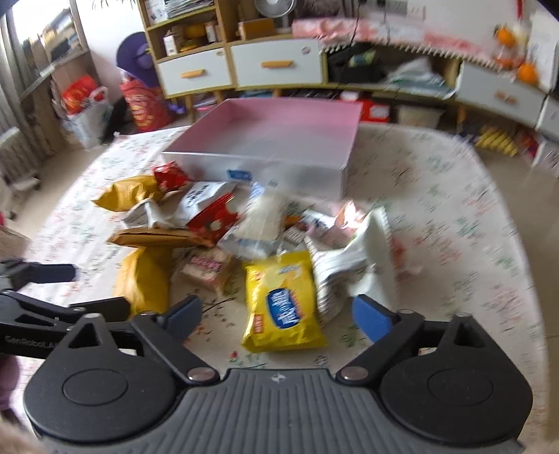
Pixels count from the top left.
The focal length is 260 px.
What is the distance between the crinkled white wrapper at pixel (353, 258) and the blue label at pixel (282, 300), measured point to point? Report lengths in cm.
6.2 cm
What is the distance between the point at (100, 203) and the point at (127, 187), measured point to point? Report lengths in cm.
5.8 cm
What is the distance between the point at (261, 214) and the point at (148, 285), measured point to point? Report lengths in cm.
12.1 cm
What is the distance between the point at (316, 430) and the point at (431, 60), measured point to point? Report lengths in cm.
123.8 cm
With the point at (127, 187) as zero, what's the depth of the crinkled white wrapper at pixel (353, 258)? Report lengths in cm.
-12.8 cm
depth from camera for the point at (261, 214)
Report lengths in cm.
23.6 cm
